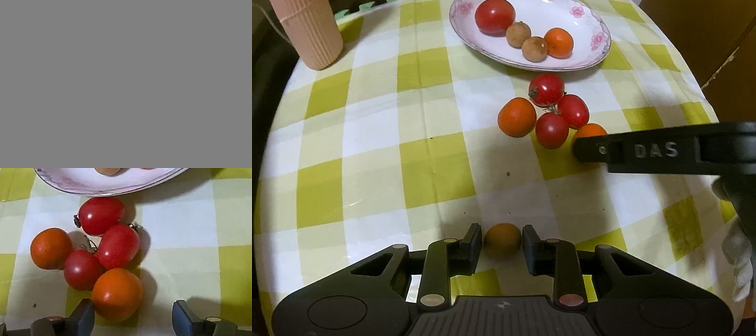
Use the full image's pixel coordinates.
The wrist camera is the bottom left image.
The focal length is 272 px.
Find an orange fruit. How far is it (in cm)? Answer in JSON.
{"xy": [117, 293], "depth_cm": 16.3}
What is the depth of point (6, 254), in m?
0.23
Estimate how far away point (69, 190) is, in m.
0.19
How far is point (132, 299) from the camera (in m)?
0.16
